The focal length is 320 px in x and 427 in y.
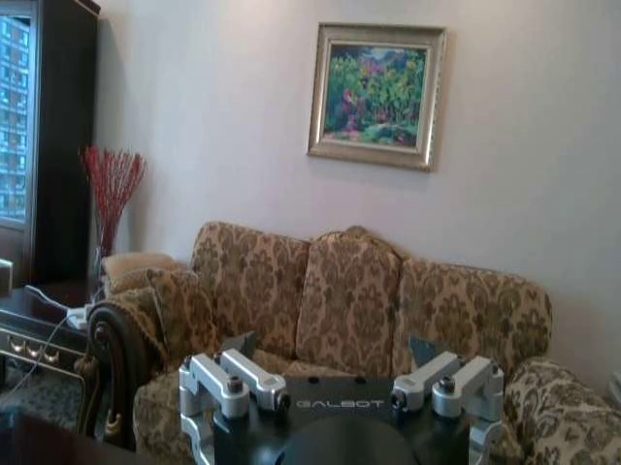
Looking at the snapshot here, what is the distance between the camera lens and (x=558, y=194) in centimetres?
180.2

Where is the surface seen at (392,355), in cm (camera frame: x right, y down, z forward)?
(43.4, 47.9, 169.3)

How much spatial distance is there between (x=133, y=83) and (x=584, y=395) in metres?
3.067

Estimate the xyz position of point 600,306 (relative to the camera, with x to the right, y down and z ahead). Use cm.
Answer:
(163.5, 29.8, 176.0)

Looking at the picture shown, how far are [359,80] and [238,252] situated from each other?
112.6 cm

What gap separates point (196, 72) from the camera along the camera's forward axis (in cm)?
231.5

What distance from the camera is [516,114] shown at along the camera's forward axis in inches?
72.56

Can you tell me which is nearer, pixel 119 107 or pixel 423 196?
pixel 423 196

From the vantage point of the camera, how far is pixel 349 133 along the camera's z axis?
2.053 meters

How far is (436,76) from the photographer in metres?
1.904

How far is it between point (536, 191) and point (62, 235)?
10.610ft

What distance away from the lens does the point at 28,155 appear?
6.892 feet

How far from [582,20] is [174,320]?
2.514 metres

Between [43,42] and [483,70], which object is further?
[43,42]

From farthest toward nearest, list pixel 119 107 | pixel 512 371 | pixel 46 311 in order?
pixel 119 107 → pixel 46 311 → pixel 512 371

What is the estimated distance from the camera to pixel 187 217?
2.347 m

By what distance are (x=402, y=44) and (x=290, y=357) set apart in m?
1.586

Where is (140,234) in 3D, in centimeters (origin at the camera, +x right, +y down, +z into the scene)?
(-134.5, -1.1, 244.8)

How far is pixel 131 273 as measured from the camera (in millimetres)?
1855

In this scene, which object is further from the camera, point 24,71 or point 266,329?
point 24,71

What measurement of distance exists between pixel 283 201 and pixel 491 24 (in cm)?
151.8

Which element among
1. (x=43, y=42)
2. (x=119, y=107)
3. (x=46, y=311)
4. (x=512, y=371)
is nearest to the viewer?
(x=512, y=371)

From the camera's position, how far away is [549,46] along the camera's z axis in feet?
5.894
